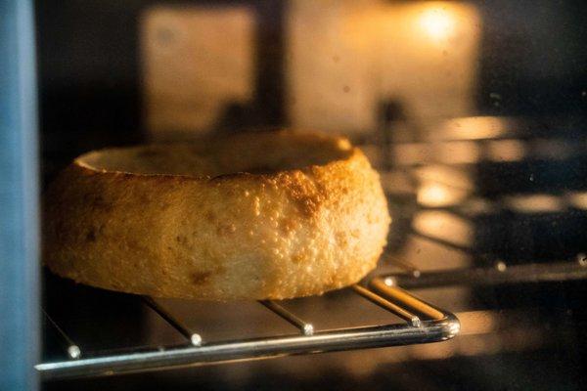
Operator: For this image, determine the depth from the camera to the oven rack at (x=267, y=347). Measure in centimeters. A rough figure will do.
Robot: 48 cm
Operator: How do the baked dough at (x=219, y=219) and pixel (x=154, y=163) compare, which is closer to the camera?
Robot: The baked dough at (x=219, y=219)
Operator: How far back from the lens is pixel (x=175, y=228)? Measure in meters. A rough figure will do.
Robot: 0.52 m
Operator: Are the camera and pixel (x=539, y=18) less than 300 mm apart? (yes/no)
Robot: No
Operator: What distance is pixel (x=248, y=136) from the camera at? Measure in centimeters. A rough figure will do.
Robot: 62 cm
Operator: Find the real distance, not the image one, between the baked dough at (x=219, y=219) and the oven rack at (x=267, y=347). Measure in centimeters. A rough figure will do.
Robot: 6 cm
